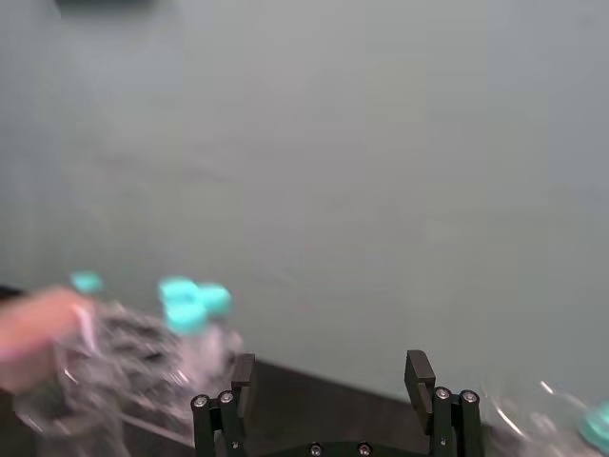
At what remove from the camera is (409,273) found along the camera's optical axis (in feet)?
2.163

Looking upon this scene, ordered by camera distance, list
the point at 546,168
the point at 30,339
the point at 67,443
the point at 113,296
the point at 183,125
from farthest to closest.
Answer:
the point at 113,296 → the point at 183,125 → the point at 546,168 → the point at 30,339 → the point at 67,443

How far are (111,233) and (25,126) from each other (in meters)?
0.319

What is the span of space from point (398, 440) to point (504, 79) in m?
0.497

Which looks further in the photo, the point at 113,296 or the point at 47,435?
the point at 113,296

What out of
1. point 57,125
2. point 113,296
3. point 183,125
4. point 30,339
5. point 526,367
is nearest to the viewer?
point 30,339

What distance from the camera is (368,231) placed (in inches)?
26.06

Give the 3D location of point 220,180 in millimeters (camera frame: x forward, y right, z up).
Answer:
(729, -163, 95)

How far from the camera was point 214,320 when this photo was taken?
1.137 ft

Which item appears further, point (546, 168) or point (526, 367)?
point (526, 367)

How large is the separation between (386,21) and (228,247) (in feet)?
1.612

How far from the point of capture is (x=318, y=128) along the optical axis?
64.0 cm

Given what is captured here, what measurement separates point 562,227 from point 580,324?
16.5 centimetres

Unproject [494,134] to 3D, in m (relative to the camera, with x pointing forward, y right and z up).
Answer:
(0.559, 0.286, 0.142)

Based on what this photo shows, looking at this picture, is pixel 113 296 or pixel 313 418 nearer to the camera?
pixel 313 418

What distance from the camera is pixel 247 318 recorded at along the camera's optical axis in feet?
2.614

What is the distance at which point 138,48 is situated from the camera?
70.8 cm

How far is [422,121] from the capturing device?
585 millimetres

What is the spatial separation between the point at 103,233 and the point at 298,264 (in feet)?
1.587

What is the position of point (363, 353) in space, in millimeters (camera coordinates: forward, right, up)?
(732, 117, -244)

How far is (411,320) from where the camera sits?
0.682 m

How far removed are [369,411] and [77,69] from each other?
2.751 ft

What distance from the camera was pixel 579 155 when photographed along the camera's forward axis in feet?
1.745
